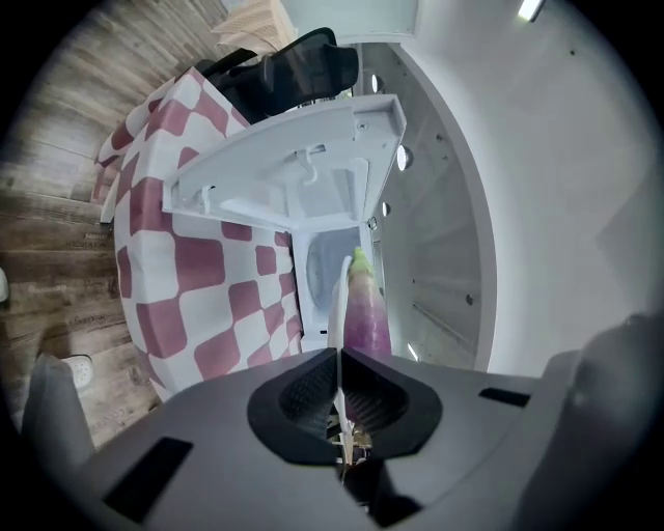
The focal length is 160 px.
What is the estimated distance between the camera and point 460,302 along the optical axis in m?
2.64

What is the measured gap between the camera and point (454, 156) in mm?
2089

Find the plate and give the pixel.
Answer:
(340, 296)

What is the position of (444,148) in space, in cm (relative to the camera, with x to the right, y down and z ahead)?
(218.2, -234.2, 226.0)

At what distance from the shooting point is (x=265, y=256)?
1.151 feet

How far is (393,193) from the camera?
4922 millimetres

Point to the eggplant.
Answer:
(365, 310)

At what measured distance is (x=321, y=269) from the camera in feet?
2.14

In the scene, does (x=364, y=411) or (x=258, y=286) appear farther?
(x=258, y=286)

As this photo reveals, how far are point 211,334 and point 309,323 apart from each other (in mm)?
327

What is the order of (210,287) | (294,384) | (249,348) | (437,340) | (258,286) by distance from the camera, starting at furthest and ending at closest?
1. (437,340)
2. (258,286)
3. (249,348)
4. (210,287)
5. (294,384)

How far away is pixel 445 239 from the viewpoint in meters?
3.06

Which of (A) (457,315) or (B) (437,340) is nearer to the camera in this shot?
(A) (457,315)

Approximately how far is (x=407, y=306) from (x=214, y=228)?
598.8 centimetres

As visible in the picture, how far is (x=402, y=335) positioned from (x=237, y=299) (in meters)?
6.15

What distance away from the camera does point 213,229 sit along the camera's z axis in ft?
0.66

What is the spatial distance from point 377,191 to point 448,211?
362.7cm

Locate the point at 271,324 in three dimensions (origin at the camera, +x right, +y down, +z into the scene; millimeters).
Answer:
(-143, 131, 336)

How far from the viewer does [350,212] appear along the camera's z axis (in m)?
0.34
